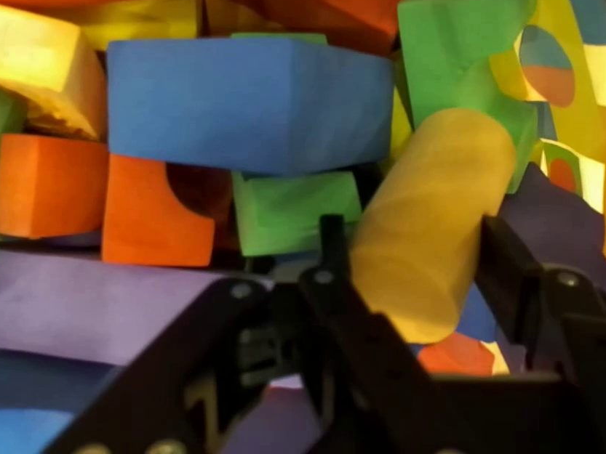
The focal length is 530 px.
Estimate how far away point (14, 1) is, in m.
0.174
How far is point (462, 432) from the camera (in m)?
0.071
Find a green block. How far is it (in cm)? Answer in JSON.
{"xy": [464, 25], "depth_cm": 18.0}
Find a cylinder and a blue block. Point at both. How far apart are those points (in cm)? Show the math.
Cylinder: at (441, 171), depth ≈ 16.8 cm
Blue block: at (201, 102), depth ≈ 16.3 cm
Offset in the image plane ≈ 7.7 cm
Depth offset = 16.8 - 16.3 = 0.5 cm
Total distance = √(offset in the image plane² + depth offset²) = √(7.7² + 0.5²) = 7.7 cm
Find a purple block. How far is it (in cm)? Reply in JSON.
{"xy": [85, 305], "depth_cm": 20.4}
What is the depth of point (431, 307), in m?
0.148
